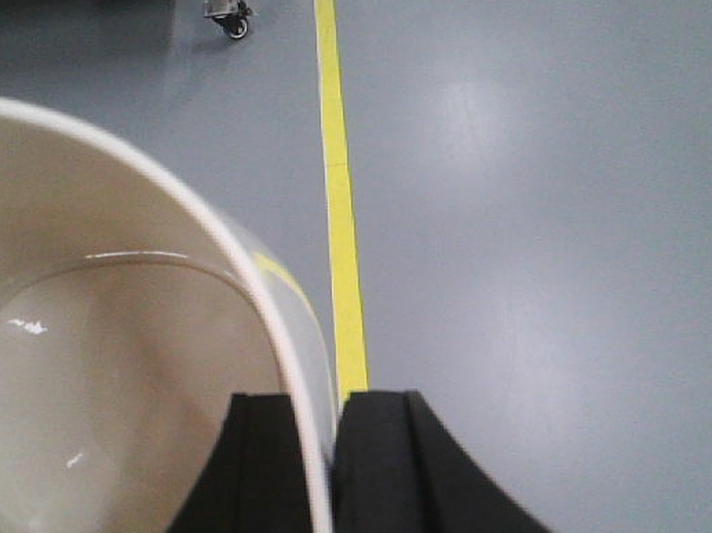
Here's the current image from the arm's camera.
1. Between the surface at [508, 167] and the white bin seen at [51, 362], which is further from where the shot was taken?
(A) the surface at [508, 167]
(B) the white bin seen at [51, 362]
(A) the surface at [508, 167]
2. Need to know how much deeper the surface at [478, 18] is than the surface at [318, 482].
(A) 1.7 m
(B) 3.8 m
(A) 1.7 m
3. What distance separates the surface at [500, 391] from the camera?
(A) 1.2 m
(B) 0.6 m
(A) 1.2 m
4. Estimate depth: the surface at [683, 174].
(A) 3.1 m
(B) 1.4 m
(B) 1.4 m
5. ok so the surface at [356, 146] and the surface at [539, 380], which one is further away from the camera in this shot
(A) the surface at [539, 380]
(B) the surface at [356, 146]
(B) the surface at [356, 146]
